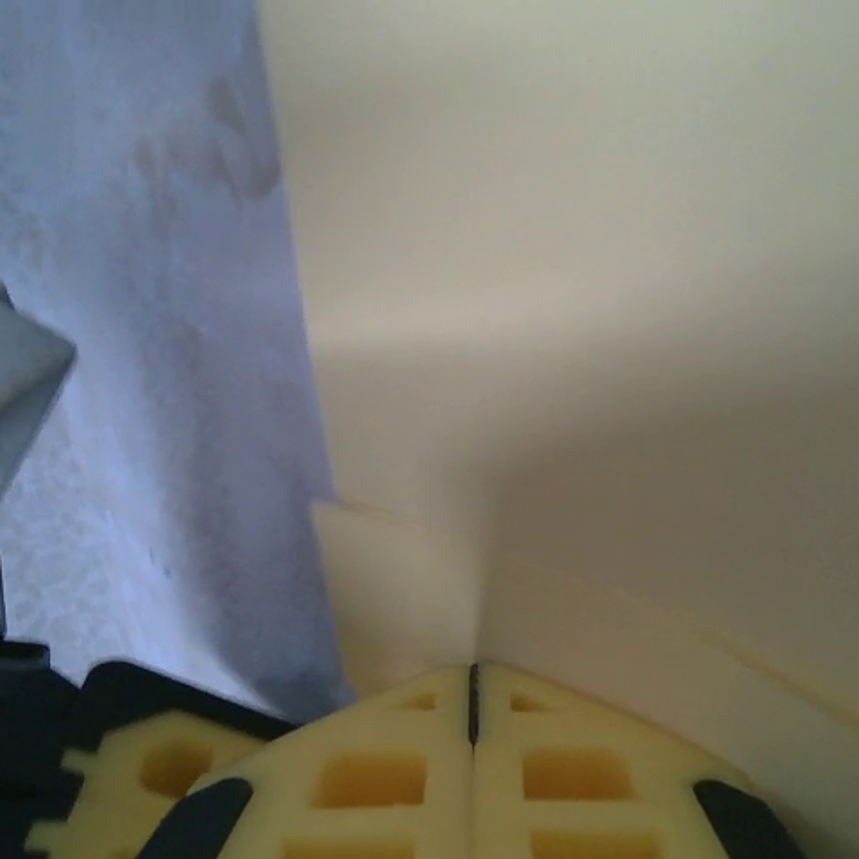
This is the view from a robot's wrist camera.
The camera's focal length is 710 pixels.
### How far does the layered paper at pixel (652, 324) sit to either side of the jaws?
Right 0.6 in

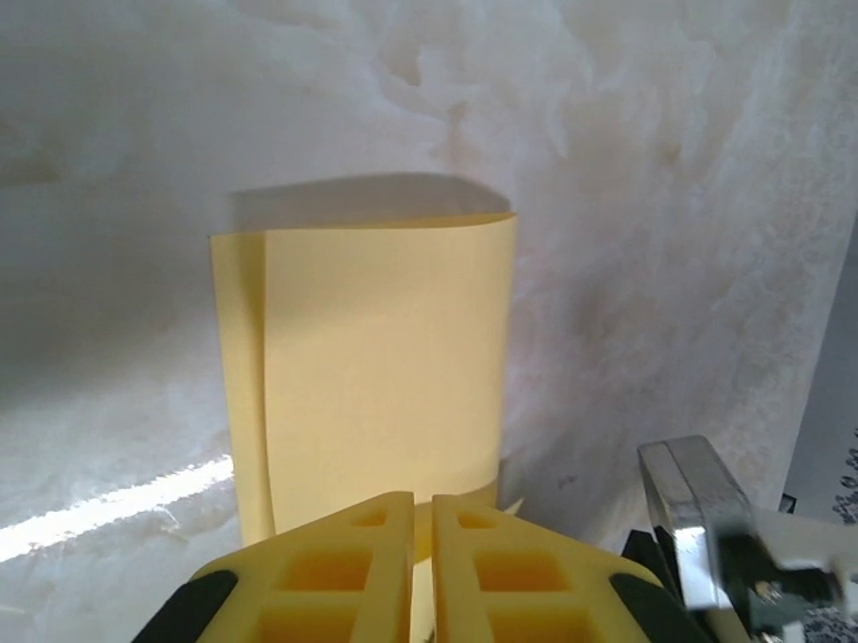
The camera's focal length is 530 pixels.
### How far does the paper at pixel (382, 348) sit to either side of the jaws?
Left 0.4 in

